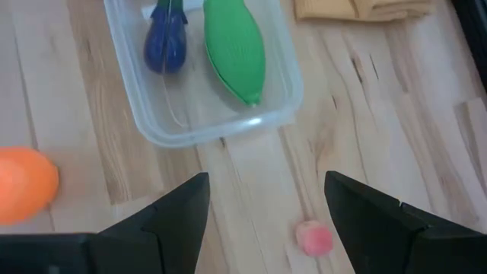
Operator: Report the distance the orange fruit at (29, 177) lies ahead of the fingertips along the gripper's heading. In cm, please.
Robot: About 4.7 centimeters
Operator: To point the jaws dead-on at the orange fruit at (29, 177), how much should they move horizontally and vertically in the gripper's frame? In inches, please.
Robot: 6.0 inches to the left, 1.0 inches down
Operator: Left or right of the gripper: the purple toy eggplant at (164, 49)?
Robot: Left
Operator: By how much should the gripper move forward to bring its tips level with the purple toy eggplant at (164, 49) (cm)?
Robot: About 10.5 centimeters
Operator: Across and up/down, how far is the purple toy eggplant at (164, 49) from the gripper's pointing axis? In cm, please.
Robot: 7.2 centimeters to the left, 5.4 centimeters up
